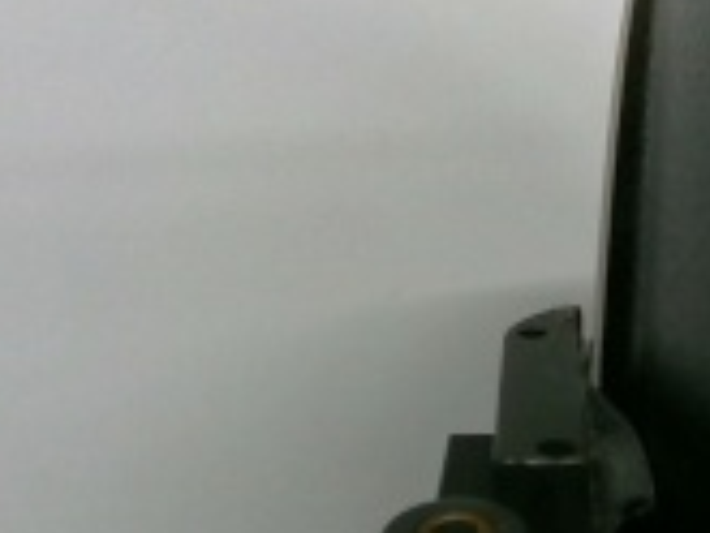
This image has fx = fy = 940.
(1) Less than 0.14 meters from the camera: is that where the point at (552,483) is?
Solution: Yep
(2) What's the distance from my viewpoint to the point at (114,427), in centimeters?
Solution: 22.5 centimeters
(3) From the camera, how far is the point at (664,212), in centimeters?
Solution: 10.4 centimeters
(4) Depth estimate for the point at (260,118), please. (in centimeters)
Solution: 27.4 centimeters
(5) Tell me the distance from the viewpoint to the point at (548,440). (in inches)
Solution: 3.5 inches
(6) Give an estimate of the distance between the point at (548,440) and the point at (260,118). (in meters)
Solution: 0.198 meters
